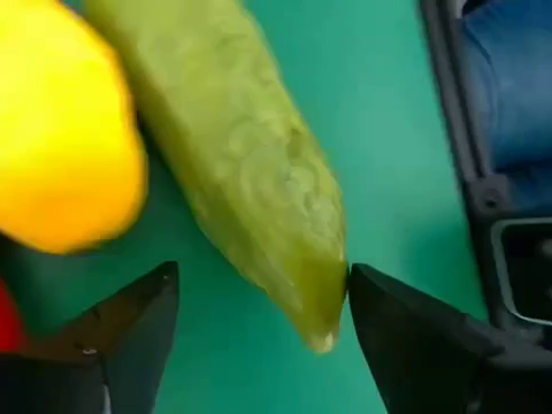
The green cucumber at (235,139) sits 4.1 centimetres from the gripper's fingertips.
